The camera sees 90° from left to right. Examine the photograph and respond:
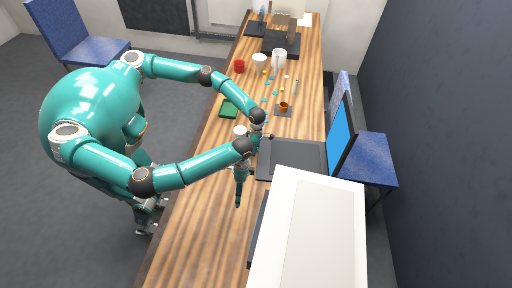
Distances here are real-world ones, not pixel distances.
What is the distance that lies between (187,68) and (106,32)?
9.297ft

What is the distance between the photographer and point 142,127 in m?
1.082

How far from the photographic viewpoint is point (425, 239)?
1409 mm

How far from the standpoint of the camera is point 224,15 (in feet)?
9.118

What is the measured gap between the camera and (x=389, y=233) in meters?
1.802

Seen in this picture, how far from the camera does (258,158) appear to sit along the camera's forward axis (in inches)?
47.90

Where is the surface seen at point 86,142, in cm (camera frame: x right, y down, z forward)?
(-52.2, -0.5, 78.4)

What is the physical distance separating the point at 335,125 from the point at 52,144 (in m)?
1.030

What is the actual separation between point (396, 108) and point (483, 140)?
2.928ft

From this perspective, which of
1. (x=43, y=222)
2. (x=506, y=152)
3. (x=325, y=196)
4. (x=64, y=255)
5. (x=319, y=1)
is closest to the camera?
(x=325, y=196)

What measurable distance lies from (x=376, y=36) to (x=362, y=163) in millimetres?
1698

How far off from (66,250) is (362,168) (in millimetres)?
1967

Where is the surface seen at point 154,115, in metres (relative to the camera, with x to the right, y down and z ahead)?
(-0.994, -0.279, 2.496)

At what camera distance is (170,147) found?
2.247 metres

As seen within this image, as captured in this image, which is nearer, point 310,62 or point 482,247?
point 482,247

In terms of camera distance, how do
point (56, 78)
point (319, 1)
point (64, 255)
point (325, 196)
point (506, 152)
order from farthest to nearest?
1. point (56, 78)
2. point (319, 1)
3. point (64, 255)
4. point (506, 152)
5. point (325, 196)

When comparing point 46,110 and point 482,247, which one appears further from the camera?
point 482,247

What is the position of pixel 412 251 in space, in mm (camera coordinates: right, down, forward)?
(927, 637, 1509)

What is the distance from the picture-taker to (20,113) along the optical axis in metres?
2.421

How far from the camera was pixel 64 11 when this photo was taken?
216.0cm

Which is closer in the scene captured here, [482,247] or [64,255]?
[482,247]

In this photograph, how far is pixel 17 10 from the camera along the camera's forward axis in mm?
3140

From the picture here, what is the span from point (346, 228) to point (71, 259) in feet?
5.674
